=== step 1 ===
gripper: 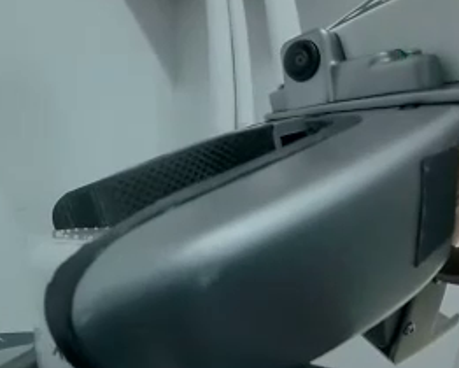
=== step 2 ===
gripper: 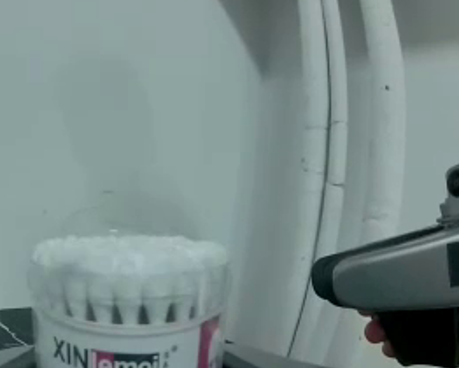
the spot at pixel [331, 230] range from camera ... 0.72 m
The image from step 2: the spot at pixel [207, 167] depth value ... 0.91 m
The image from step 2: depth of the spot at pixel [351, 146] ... 0.74 m
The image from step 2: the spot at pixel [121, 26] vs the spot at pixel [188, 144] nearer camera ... the spot at pixel [121, 26]
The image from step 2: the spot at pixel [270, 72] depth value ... 1.16 m
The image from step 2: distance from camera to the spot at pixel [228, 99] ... 1.00 m
